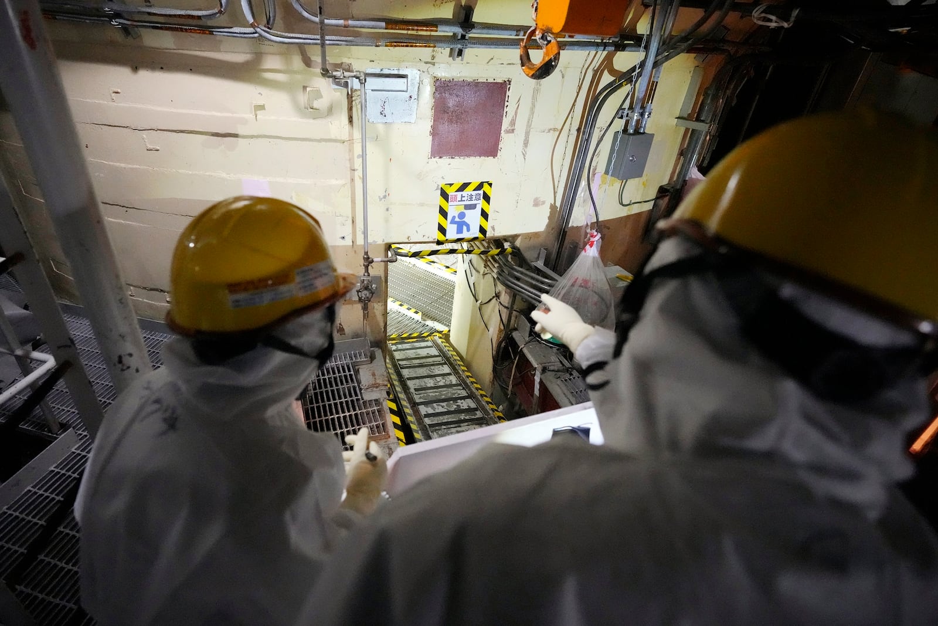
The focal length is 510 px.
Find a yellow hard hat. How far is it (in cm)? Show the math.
Location: (251, 267)
Edge pixels: (172, 284), (328, 250)
Size in the image = √((328 - 172)² + (284 - 250)²) = 160 px
Physical size ≈ 26.4 cm
Distance from the camera = focal length × physical size / size in the image = 510 × 26.4 / 160 = 84.2 cm
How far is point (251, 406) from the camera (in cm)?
84.9
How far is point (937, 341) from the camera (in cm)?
55.0
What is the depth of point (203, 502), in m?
0.78
